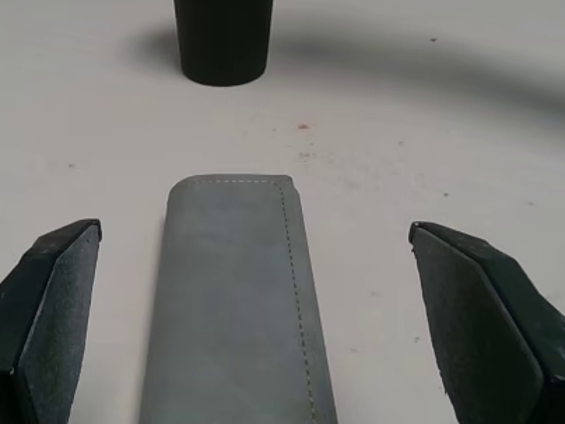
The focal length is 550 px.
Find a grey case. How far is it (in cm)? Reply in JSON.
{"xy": [238, 377], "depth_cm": 16.2}
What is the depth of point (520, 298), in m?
0.09
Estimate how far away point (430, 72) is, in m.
0.37
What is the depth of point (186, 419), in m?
0.15
